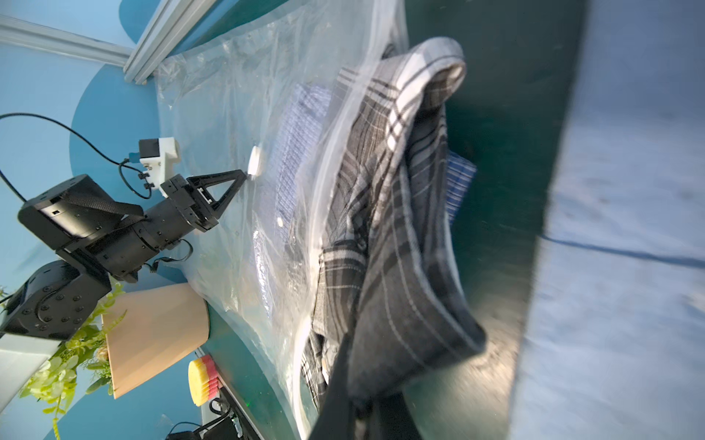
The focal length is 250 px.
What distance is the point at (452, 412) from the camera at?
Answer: approximately 210 mm
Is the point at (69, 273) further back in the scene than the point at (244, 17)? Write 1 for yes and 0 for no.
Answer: 0
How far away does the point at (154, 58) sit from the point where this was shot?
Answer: approximately 474 mm
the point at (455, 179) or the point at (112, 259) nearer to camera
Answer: the point at (455, 179)
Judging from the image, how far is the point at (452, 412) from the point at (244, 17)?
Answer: approximately 512 mm
